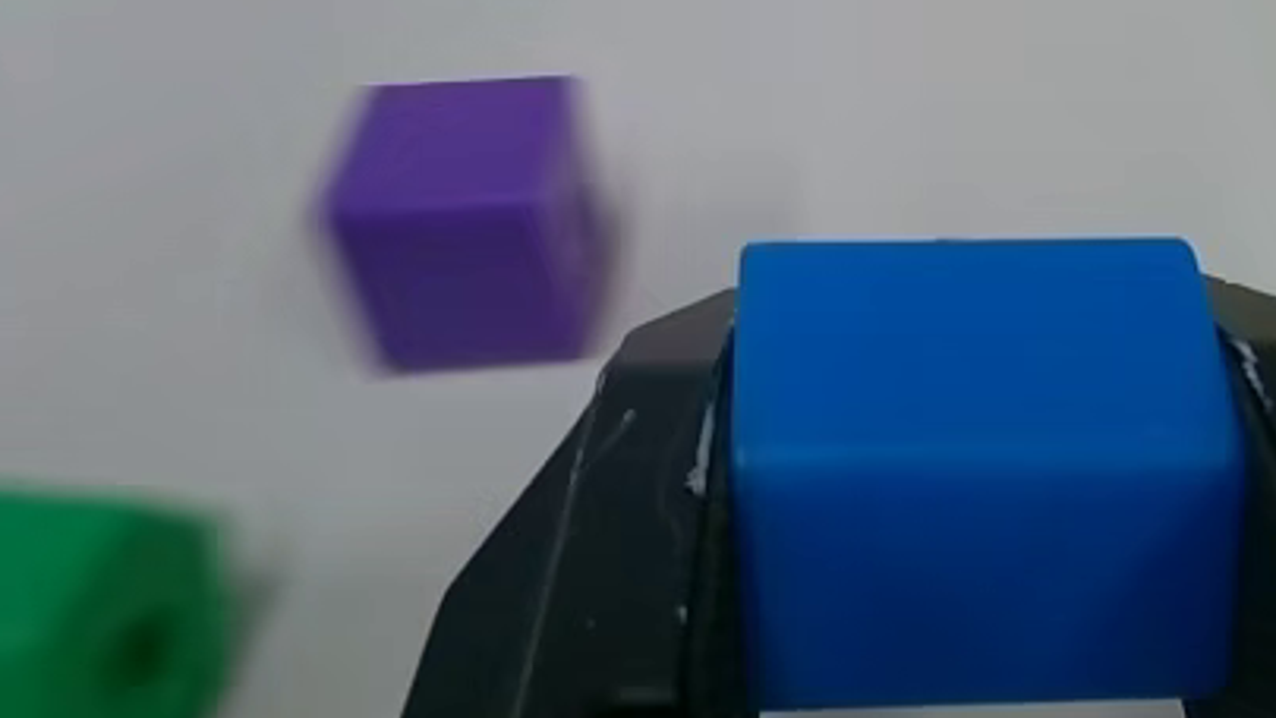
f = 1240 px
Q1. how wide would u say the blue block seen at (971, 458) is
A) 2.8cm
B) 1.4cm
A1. A)

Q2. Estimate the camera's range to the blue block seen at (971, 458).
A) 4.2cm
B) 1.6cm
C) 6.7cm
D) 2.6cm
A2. C)

